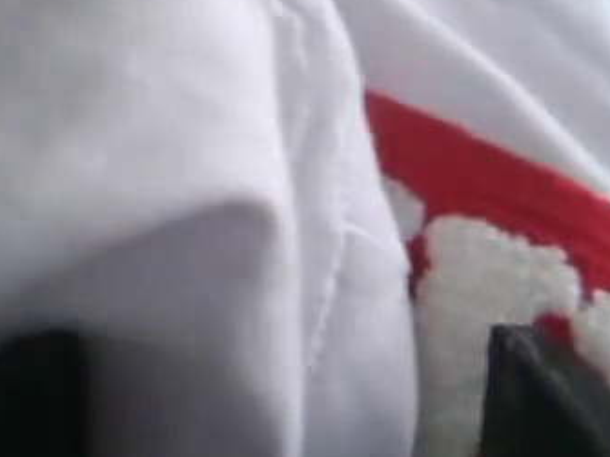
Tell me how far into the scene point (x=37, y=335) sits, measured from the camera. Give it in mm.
It's about 110 mm away.

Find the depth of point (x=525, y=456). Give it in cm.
Maybe 10.7 cm.

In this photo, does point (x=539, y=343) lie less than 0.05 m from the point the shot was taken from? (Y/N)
N

